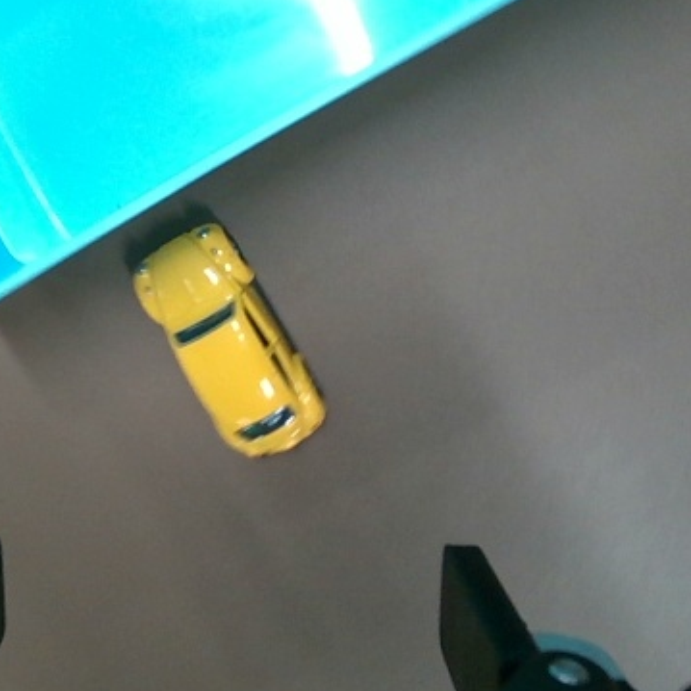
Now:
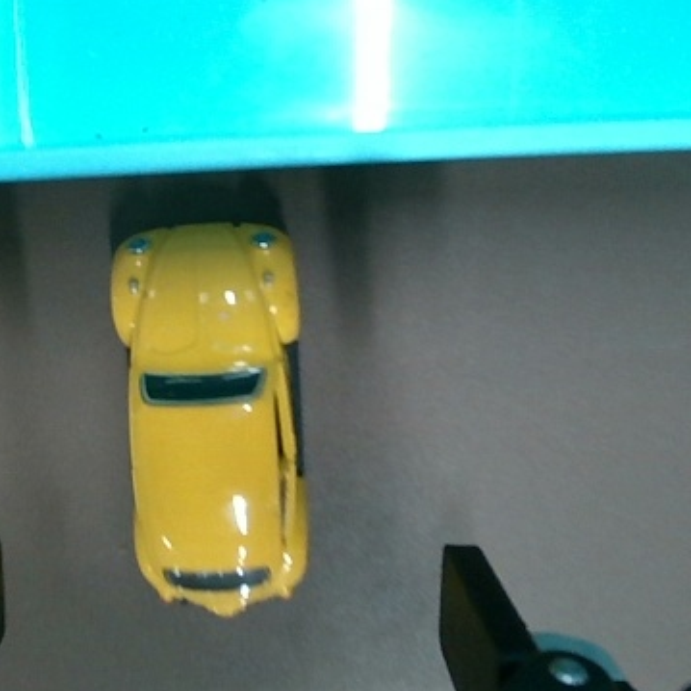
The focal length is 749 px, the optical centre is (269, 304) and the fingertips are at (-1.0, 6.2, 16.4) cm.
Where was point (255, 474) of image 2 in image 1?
[254, 358]
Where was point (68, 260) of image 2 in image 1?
[110, 295]
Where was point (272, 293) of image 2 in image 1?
[221, 259]
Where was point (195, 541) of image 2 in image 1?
[245, 412]
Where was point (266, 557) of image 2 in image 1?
[287, 401]
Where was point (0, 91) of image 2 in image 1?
[34, 220]
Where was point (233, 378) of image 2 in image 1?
[219, 312]
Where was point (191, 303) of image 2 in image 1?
[181, 285]
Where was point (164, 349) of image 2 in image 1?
[178, 315]
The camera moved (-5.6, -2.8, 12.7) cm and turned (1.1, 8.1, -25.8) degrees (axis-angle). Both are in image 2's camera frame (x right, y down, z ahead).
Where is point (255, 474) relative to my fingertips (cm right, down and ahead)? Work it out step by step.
Same point in image 1: (254, 358)
Lens distortion: small
Corrected for the turn = (254, 358) rotated by (-1.1, -8.1, 25.8) degrees = (125, 337)
Parallax in y = 337 − 474 = -137 px
Pixels from centre = 337 − 304 = 33 px
Depth = (focal length × move down − pixels from centre × move ahead) ÷ parallax = (749 × (-2.8) − 33 × 12.7) ÷ (-137) = (-2097.2 − 419.1) ÷ (-137) = -2516.3 ÷ (-137) = 18.4 cm
Right of the camera = (x − centre x) × depth ÷ focal length = (255 − 269) × 18.4 ÷ 749 = -0.3 cm
Down from the camera = (y − centre y) × depth ÷ focal length = (474 − 304) × 18.4 ÷ 749 = 4.2 cm
From the fingertips = (right, down, depth) − fingertips = (-0.3, 4.2, 18.4) − (-1.0, 6.2, 16.4) = (0.7, -2.0, 2.0) cm
Would the fingertips close on that exact spot? no
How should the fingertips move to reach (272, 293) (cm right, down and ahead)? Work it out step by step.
Same point in image 1: (221, 259)
Lens distortion: small
Corrected for the turn = (221, 259) rotated by (-1.1, -8.1, 25.8) degrees = (139, 232)
Parallax in x = 139 − 272 = -133 px
Pixels from centre = 139 − 269 = -130 px
Depth = (focal length × move right − pixels from centre × move ahead) ÷ parallax = (749 × (-5.6) − (-130) × 12.7) ÷ (-133) = (-4194.4 − (-1651)) ÷ (-133) = -2543.4 ÷ (-133) = 19.1 cm
Right of the camera = (x − centre x) × depth ÷ focal length = (272 − 269) × 19.1 ÷ 749 = 0.1 cm
Down from the camera = (y − centre y) × depth ÷ focal length = (293 − 304) × 19.1 ÷ 749 = -0.3 cm
From the fingertips = (right, down, depth) − fingertips = (0.1, -0.3, 19.1) − (-1.0, 6.2, 16.4) = (1.1, -6.5, 2.7) cm
Would the fingertips close on that exact spot? no
